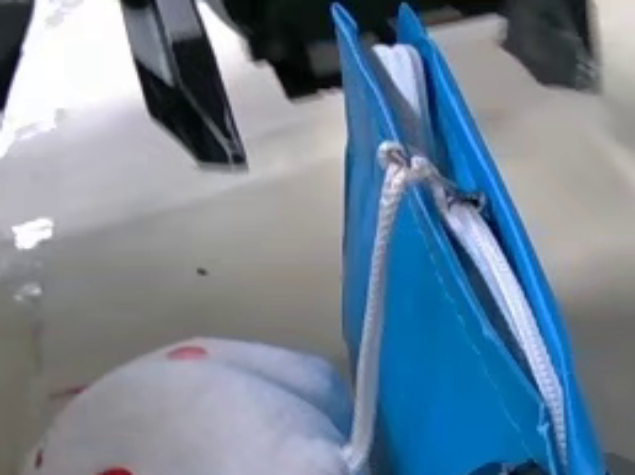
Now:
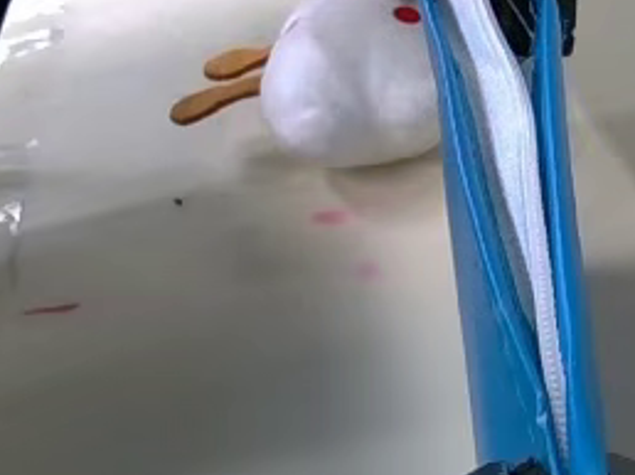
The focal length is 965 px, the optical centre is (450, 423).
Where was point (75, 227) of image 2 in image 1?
[97, 304]
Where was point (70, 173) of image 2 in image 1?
[86, 250]
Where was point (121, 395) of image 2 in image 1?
hidden
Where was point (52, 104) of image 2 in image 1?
[63, 183]
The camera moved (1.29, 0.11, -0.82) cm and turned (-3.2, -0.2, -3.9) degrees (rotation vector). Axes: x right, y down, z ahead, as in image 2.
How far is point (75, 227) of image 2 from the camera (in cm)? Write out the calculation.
Match in image 1: (97, 304)
Lens distortion: small
Without the rotation = (97, 304) rotated by (3.2, 0.2, 3.9) degrees = (108, 225)
Disparity in x = 108 - 75 = 33 px
Pixels from centre = 108 - 450 = -342 px
Depth = (focal length × move right - pixels from centre × move ahead) / disparity = (965 × 1.29 - (-342) × (-0.82)) / 33 = (1244.85 - 280.44) / 33 = 964.41 / 33 = 29.2 cm
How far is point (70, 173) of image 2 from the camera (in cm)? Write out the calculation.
Match in image 1: (86, 250)
Lens distortion: small
Without the rotation = (86, 250) rotated by (3.2, 0.2, 3.9) degrees = (100, 169)
Disparity in x = 100 - 70 = 30 px
Pixels from centre = 100 - 450 = -350 px
Depth = (focal length × move right - pixels from centre × move ahead) / disparity = (965 × 1.29 - (-350) × (-0.82)) / 30 = (1244.85 - 287) / 30 = 957.85 / 30 = 31.9 cm
